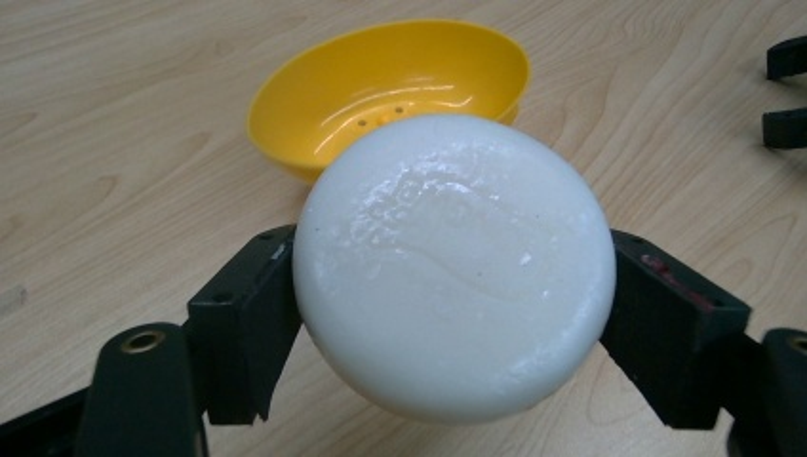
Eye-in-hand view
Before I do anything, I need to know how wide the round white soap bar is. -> around 60 mm
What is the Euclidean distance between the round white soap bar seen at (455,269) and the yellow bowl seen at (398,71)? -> around 149 mm
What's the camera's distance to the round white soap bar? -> around 74 mm
